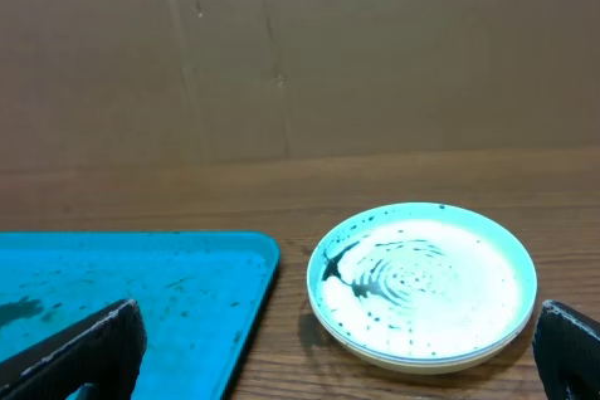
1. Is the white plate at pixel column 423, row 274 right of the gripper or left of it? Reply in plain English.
For alignment with the white plate at pixel column 423, row 274, the direction of travel is right.
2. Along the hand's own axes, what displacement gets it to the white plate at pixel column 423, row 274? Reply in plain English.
In gripper coordinates, the offset from the fingertips to the white plate at pixel column 423, row 274 is 7.2 centimeters to the right, 15.5 centimeters down and 21.1 centimeters forward.
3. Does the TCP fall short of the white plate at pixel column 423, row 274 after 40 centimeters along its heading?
no
